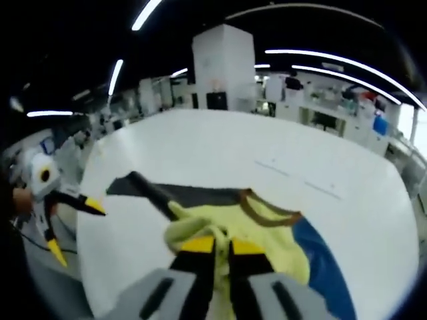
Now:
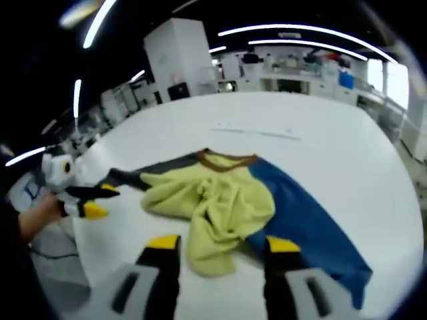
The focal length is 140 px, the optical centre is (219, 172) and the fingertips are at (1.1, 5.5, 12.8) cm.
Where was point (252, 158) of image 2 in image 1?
[297, 216]
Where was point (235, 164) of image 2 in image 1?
[279, 219]
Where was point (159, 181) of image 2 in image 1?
[189, 216]
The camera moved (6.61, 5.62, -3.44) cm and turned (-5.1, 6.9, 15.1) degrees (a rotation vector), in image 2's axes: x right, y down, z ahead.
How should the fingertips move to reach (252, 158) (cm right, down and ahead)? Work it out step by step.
In image 1: (297, 216)
Lens distortion: too large to triangulate
Depth by eye ≈ 29.3 cm
Right of the camera ≈ 7.1 cm
Down from the camera ≈ -3.1 cm
Offset = (right, down, depth) − fingertips = (7.1, -3.1, 29.3) − (1.1, 5.5, 12.8) = (6.0, -8.6, 16.5) cm
Between the fingers? no
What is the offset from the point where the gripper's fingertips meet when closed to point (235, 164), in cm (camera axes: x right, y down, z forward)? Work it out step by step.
In image 1: (279, 219)
Lens distortion: too large to triangulate
Depth by eye ≈ 29.1 cm
Right of the camera = (x − centre x) × depth ÷ focal length = (235 − 219) × 29.1 ÷ 140 = 3.3 cm
Down from the camera = (y − centre y) × depth ÷ focal length = (164 − 172) × 29.1 ÷ 140 = -1.7 cm
Offset = (right, down, depth) − fingertips = (3.3, -1.7, 29.1) − (1.1, 5.5, 12.8) = (2.2, -7.2, 16.3) cm
Between the fingers? no
